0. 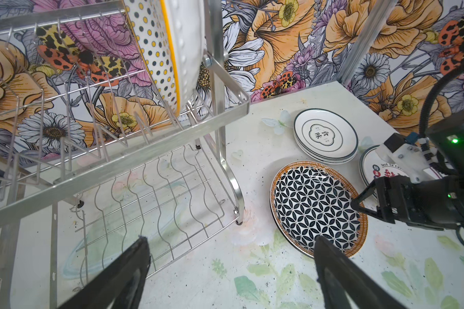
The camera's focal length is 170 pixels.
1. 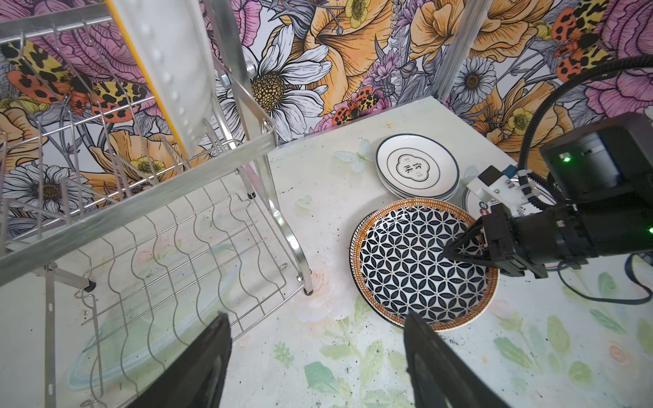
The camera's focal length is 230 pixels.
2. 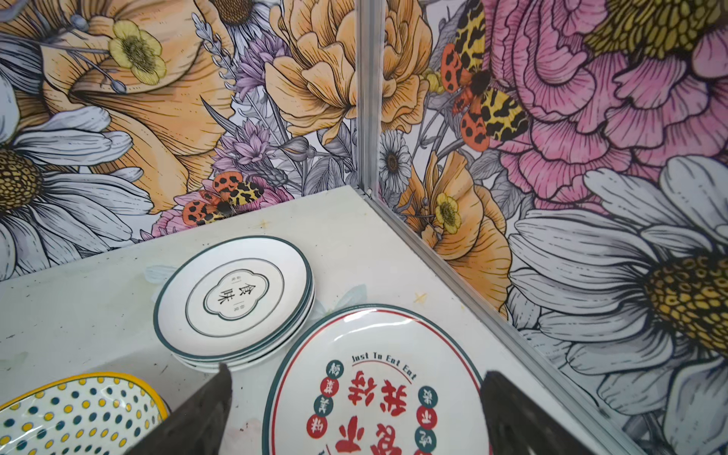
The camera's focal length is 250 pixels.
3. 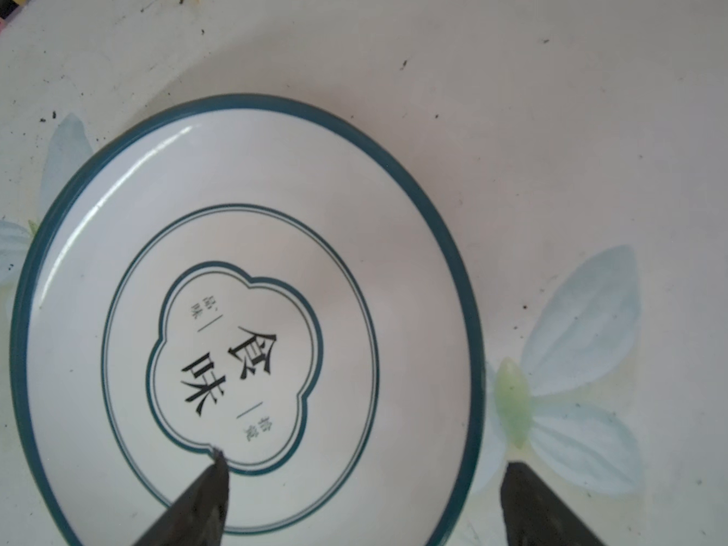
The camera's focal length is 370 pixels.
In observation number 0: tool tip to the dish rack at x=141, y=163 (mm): 69
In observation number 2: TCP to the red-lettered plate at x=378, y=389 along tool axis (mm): 103
